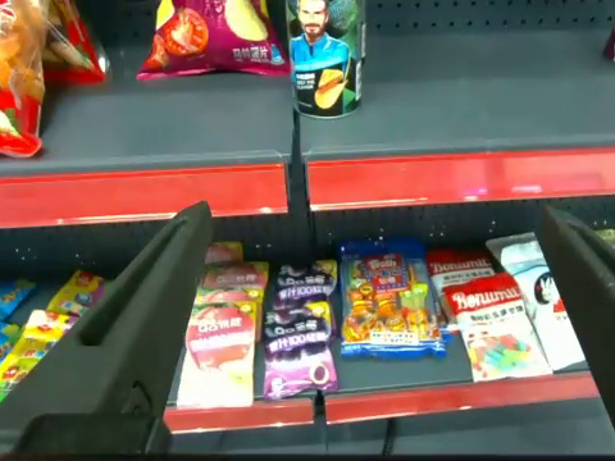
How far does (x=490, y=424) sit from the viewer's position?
0.963m

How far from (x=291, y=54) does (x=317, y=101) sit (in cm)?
4.6

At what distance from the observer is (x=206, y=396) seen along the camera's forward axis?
613 mm

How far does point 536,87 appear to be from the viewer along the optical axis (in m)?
0.416

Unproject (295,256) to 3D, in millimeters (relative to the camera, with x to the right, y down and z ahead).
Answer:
(-21, 51, 809)

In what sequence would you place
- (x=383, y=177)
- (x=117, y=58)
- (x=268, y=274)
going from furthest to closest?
(x=268, y=274) → (x=117, y=58) → (x=383, y=177)

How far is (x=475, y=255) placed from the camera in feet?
2.513

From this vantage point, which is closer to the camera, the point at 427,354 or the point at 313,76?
the point at 313,76

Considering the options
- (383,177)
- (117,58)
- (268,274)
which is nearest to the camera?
(383,177)

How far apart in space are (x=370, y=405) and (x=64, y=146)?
19.97 inches

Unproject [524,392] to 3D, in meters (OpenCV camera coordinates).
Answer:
(0.341, 0.255, 0.622)

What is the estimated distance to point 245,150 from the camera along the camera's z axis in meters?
0.344

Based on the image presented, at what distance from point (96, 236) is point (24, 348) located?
217 millimetres

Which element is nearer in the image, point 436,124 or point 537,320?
point 436,124

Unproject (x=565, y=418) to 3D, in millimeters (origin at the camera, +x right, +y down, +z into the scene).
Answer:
(636, 463, 966)

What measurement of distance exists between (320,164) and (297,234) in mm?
461

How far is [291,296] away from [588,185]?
497 millimetres

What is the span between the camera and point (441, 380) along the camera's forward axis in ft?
2.022

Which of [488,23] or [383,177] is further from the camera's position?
[488,23]

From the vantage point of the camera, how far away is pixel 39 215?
0.362 meters

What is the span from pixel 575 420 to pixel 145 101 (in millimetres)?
1140

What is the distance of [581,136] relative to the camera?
0.328 meters

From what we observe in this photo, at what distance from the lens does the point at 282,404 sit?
0.608m
